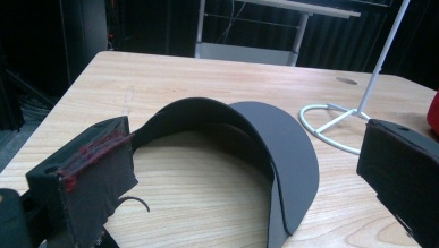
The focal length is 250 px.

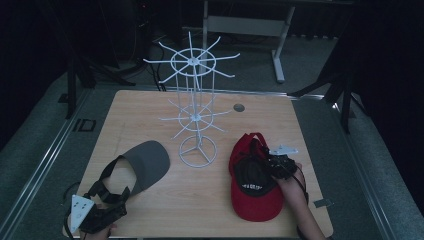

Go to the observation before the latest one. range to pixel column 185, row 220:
7.1 inches.
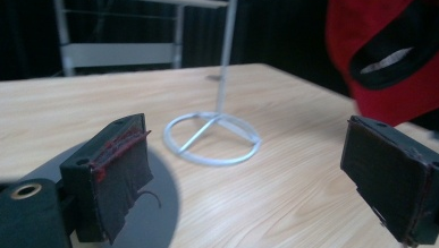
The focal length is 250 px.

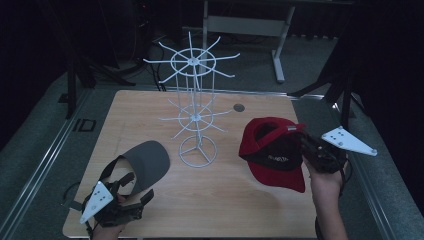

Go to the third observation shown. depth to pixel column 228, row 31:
11.4 inches.
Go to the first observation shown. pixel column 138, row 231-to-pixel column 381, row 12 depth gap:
44.9 inches.
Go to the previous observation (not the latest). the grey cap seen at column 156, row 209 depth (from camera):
8.8 inches.
